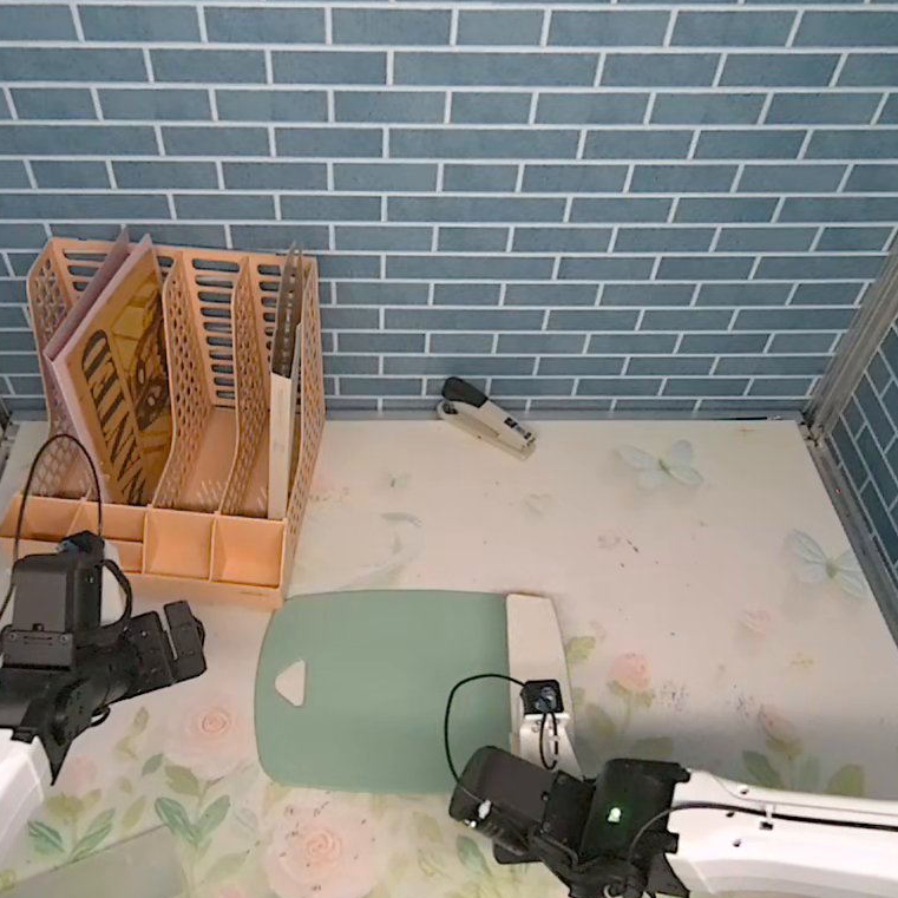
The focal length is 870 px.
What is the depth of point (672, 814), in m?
0.55
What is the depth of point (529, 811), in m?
0.61
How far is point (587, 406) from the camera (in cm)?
126.6
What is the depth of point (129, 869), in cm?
82.2
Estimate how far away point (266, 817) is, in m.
0.88
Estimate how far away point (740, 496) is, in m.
1.16
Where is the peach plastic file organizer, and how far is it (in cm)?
(205, 525), 99.8 cm
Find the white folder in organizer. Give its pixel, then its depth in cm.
(280, 382), 85.2 cm
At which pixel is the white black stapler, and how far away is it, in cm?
(461, 404), 119.7 cm
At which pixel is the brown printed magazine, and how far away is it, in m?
(110, 360), 0.954 m
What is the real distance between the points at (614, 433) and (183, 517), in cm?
62.0
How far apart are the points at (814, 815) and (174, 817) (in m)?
0.61
